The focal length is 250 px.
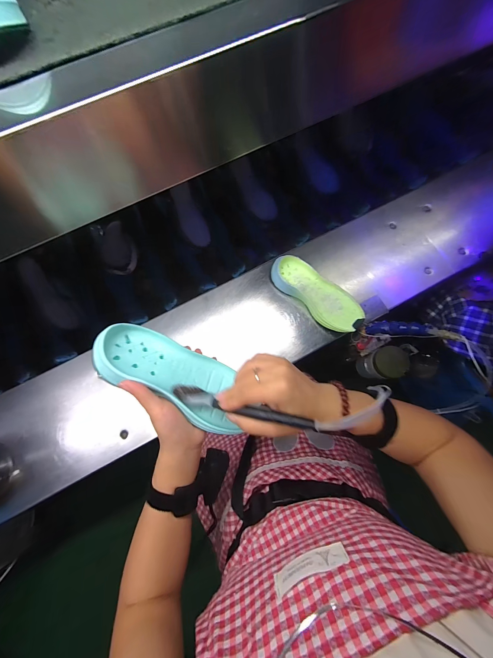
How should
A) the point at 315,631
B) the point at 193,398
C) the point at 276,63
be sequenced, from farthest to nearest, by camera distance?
1. the point at 276,63
2. the point at 193,398
3. the point at 315,631

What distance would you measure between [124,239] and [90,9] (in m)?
0.43

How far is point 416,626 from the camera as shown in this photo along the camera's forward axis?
156 millimetres

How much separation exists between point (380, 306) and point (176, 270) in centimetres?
51.3

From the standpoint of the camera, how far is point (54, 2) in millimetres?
209

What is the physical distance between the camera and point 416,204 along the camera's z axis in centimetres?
65.7

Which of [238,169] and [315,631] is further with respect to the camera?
[238,169]

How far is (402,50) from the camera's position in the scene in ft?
1.89

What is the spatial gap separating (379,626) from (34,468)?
2.087ft

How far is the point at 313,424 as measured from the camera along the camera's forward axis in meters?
0.22

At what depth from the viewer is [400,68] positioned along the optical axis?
1.966 feet

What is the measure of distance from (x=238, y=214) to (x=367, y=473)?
63.9 cm

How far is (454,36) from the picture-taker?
55.9cm

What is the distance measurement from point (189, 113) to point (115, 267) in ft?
1.12

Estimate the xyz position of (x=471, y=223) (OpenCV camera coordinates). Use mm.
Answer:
(589, -275, 657)

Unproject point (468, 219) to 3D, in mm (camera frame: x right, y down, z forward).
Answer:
(582, -288, 656)

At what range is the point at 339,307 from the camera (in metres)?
0.56

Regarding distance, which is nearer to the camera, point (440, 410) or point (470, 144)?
point (440, 410)

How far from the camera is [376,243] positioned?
0.63 m

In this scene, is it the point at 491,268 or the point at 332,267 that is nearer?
the point at 332,267

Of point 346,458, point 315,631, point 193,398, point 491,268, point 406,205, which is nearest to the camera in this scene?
point 315,631

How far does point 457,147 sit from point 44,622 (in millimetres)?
2555

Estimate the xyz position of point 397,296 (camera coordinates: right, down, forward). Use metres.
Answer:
(0.354, -0.076, 0.589)
